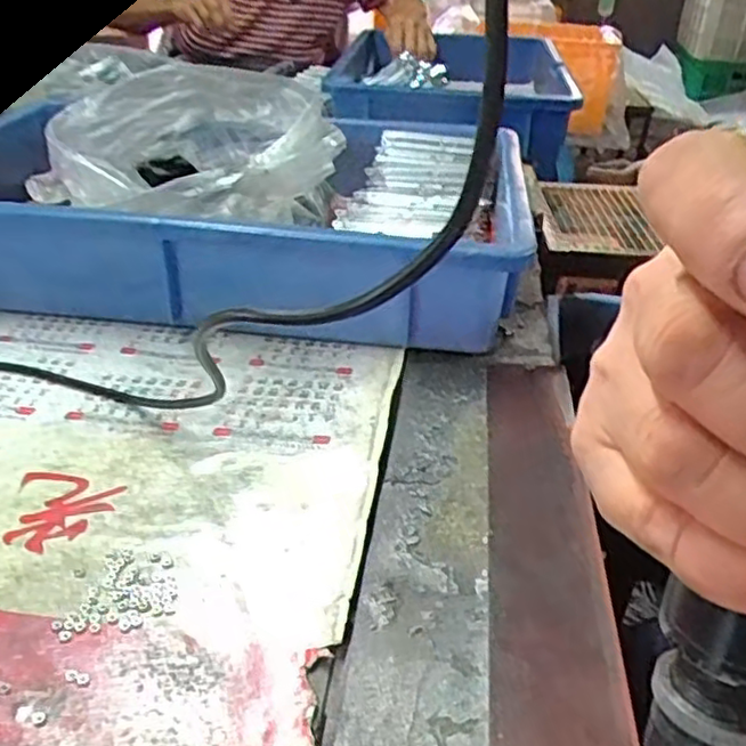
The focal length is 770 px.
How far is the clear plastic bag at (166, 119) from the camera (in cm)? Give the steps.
Edge pixels: (45, 126), (337, 156)
Real size ≈ 21.5 cm
Apparent size = √((337 - 45)² + (156 - 126)²) = 294 px
Depth = focal length · real size / apparent size = 770 · 21.5 / 294 = 56.3 cm
